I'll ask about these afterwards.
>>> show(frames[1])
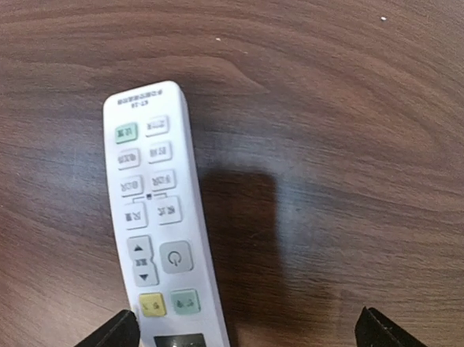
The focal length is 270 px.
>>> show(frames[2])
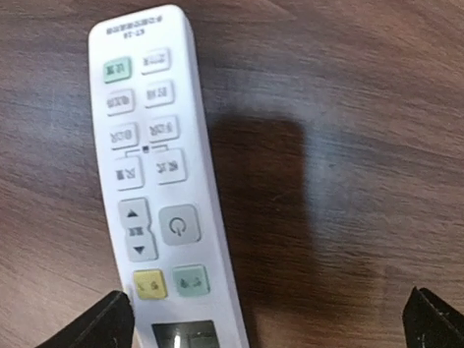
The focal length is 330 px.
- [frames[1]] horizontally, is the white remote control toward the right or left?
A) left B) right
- A
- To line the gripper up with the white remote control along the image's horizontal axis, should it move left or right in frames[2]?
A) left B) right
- A
